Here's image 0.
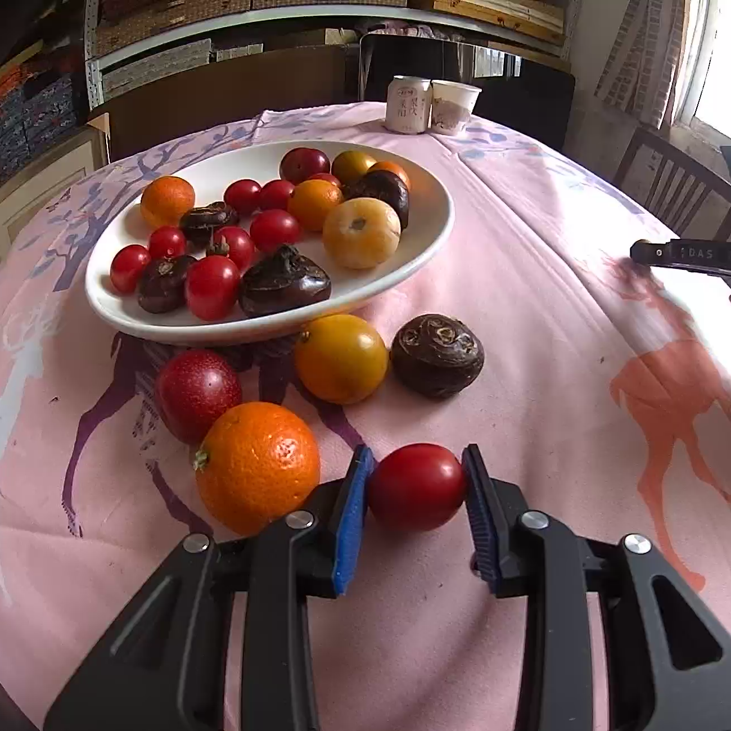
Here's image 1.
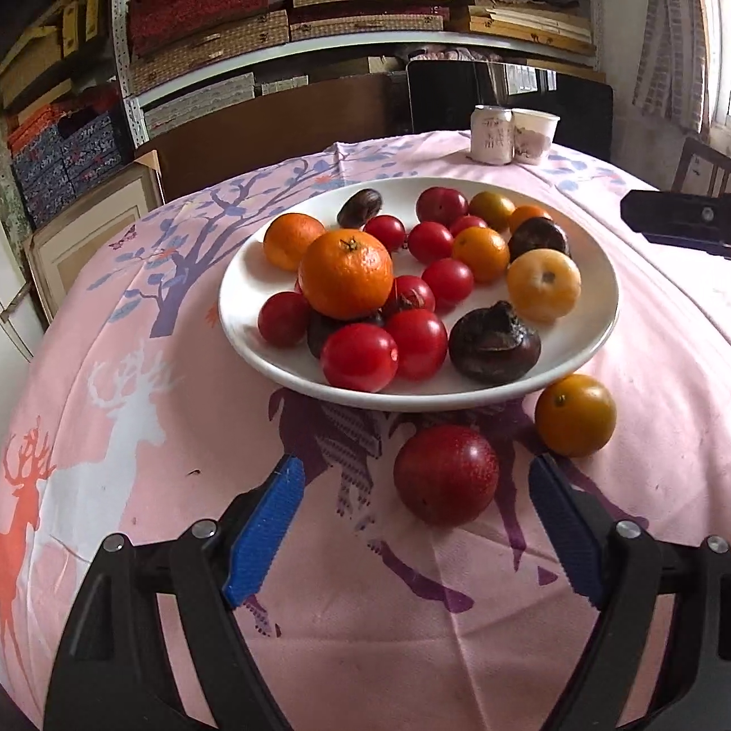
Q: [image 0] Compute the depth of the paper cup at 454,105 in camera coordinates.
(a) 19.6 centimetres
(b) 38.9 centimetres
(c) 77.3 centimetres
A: (b) 38.9 centimetres
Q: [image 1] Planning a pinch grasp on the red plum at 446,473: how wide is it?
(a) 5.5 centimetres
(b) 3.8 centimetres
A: (b) 3.8 centimetres
